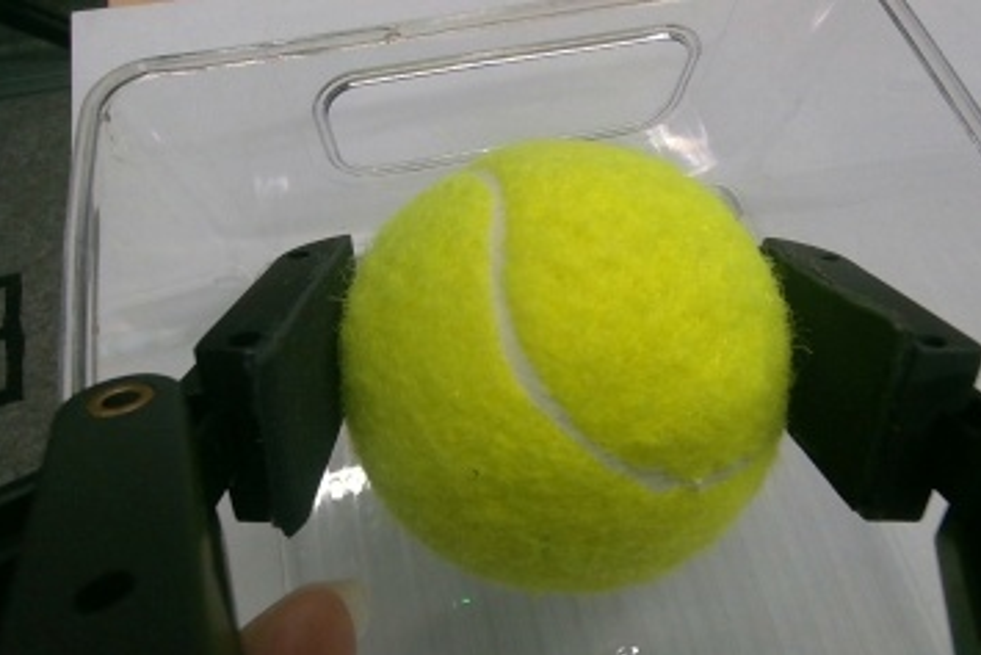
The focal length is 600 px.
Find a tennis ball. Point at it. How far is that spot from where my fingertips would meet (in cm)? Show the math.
Where the fingertips would meet: at (543, 305), depth ≈ 10.8 cm
Tennis ball: at (567, 324), depth ≈ 7.5 cm
Forward = object depth - fingertip depth = 7.5 - 10.8 = -3.3 cm
Right of the fingertips ≈ 0.2 cm
Down from the fingertips ≈ 0.4 cm
Total distance = √(forward² + right² + down²) = √((-3.3)² + 0.2² + 0.4²) = 3.3 cm
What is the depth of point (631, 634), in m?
0.140
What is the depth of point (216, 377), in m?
0.074
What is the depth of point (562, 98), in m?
0.206
